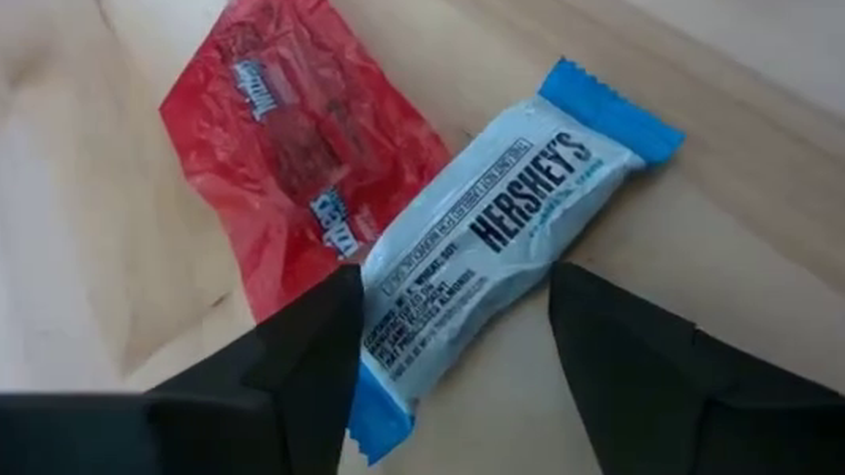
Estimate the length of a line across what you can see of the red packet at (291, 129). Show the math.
Actual size ~ 5.9 cm
Edge pixels: (205, 198), (375, 63)
Size in pixels = sqrt((375 - 205)**2 + (198 - 63)**2) = 217 px
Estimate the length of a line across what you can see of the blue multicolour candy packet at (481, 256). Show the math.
Actual size ~ 3.0 cm
Edge pixels: (418, 196), (521, 294)
Size in pixels = sqrt((521 - 418)**2 + (294 - 196)**2) = 142 px
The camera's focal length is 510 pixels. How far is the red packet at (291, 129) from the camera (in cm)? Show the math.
Depth = focal length * actual size / size in pixels = 510 * 5.9 / 217 = 13.9 cm
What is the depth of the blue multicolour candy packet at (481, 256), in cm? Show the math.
Depth = focal length * actual size / size in pixels = 510 * 3.0 / 142 = 10.8 cm
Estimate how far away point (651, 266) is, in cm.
10.5
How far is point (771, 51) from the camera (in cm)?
11.7
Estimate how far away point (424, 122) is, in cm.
12.6
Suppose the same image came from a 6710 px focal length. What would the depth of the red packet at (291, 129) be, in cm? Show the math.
Depth = focal length * actual size / size in pixels = 6710 * 5.9 / 217 = 182.4 cm
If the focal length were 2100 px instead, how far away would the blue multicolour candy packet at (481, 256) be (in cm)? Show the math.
Depth = focal length * actual size / size in pixels = 2100 * 3.0 / 142 = 44.4 cm
